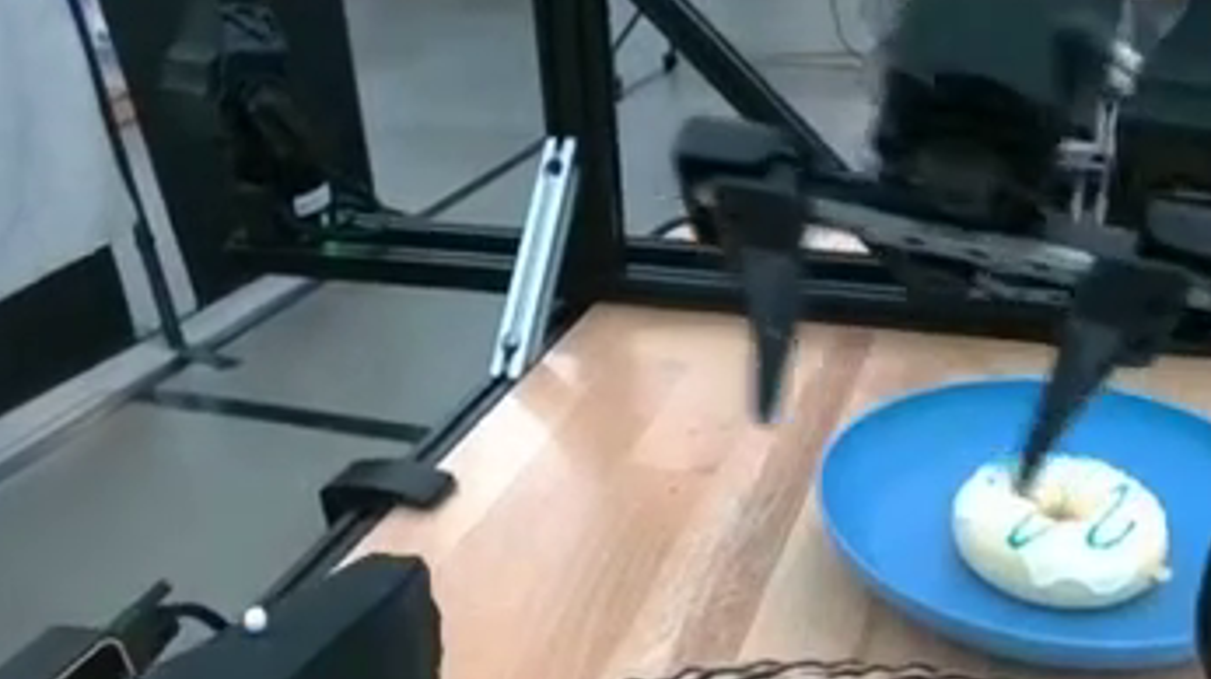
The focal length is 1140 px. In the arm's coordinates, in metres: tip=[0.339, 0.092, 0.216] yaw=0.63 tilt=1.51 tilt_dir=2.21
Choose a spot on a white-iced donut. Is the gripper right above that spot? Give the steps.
White-iced donut: at (1069, 530)
Where the gripper would land: below the picture
Error right in the picture ≈ 0.111 m
Error up in the picture ≈ 0.272 m
Picture right, in the arm's axes = (cos(yaw), sin(yaw)) = (cos(0.63), sin(0.63)) = (0.808, 0.589)
Picture up, in the arm's axes = (-sin(yaw), cos(yaw)) = (-0.589, 0.808)
Move = error right × picture right + error up × picture up = 0.111 × (0.808, 0.589) + 0.272 × (-0.589, 0.808) = (-0.071, 0.285) m
Target = tip + move = (0.339, 0.092) + (-0.071, 0.285) = (0.268, 0.377) m
Length of the move = √((-0.071)² + 0.285²) = 0.294 m
Lined up (within 0.02 m)? 0.294 ≥ 0.02, so no
